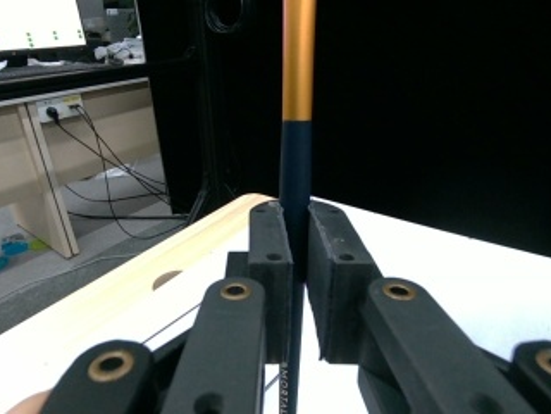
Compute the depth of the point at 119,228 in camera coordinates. 181.6 centimetres
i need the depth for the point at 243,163 138.5 centimetres
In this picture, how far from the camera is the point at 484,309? 35.7 centimetres
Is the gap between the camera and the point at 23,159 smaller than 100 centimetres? no
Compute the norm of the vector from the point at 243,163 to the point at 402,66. 67.1 centimetres
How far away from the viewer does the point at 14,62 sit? 148.3 centimetres
